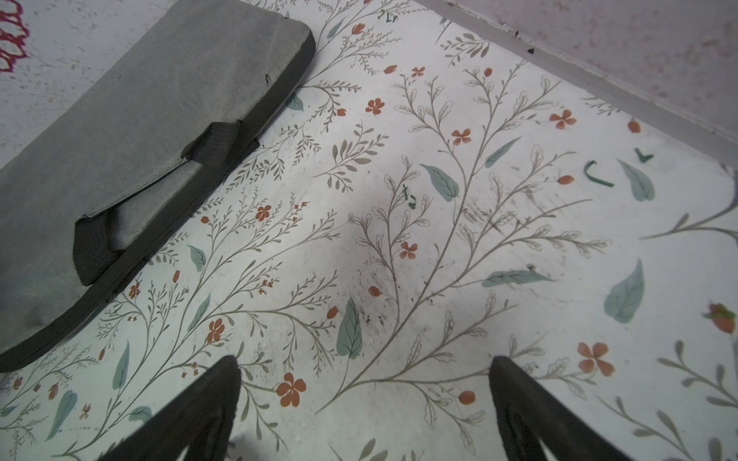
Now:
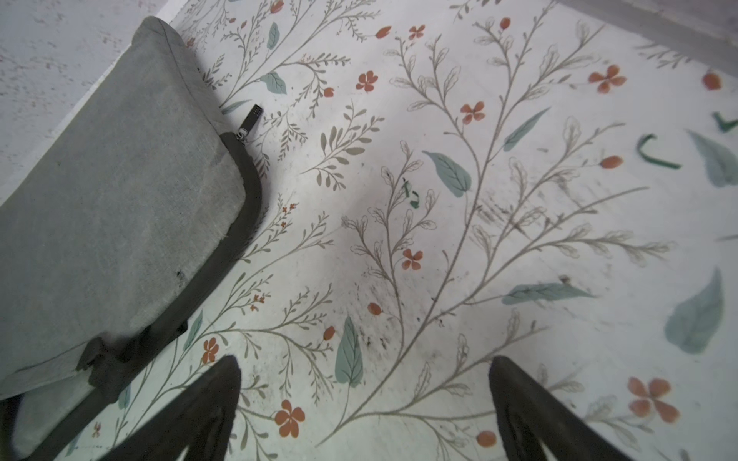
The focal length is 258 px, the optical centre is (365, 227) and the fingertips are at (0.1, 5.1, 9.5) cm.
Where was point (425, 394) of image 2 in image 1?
[416, 362]
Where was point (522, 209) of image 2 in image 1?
[499, 212]
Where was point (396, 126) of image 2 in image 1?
[398, 143]
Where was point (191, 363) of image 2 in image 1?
[195, 343]
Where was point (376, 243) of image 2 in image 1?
[377, 237]
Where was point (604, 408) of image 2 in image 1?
[560, 367]
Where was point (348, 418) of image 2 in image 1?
[347, 386]
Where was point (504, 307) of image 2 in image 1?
[484, 289]
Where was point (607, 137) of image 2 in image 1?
[563, 161]
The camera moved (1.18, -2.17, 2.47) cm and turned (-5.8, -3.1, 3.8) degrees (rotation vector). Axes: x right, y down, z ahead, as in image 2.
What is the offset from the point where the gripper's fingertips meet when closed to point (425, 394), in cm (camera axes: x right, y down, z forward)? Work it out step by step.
Same point in image 1: (416, 362)
Lens distortion: small
Corrected for the turn = (416, 362) rotated by (5.8, 3.1, -3.8) degrees = (436, 328)
Parallax in y = 328 - 394 = -66 px
Pixels from centre = 328 - 227 = 101 px
Depth = (focal length * move down - pixels from centre * move ahead) / parallax = (258 * (-2.17) - 101 * 2.47) / (-66) = (-559.86 - 249.47) / (-66) = -809.33 / (-66) = 12.3 cm
Right of the camera: about 2.8 cm
Down from the camera: about 7.4 cm
Offset = (right, down, depth) - fingertips = (2.8, 7.4, 12.3) - (0.1, 5.1, 9.5) = (2.7, 2.3, 2.8) cm
Between the fingers? no
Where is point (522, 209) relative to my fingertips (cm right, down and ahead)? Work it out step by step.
Same point in image 1: (499, 212)
Lens distortion: small
Corrected for the turn = (499, 212) rotated by (5.8, 3.1, -3.8) degrees = (517, 175)
Parallax in y = 175 - 209 = -34 px
Pixels from centre = 175 - 227 = -52 px
Depth = (focal length * move down - pixels from centre * move ahead) / parallax = (258 * (-2.17) - (-52) * 2.47) / (-34) = (-559.86 - (-128.44)) / (-34) = -431.42 / (-34) = 12.7 cm
Right of the camera = (x - centre x) * depth / focal length = (522 - 365) * 12.7 / 258 = 7.7 cm
Down from the camera = (y - centre y) * depth / focal length = (209 - 227) * 12.7 / 258 = -0.9 cm
Offset = (right, down, depth) - fingertips = (7.7, -0.9, 12.7) - (0.1, 5.1, 9.5) = (7.6, -6.0, 3.2) cm
Between the fingers? no
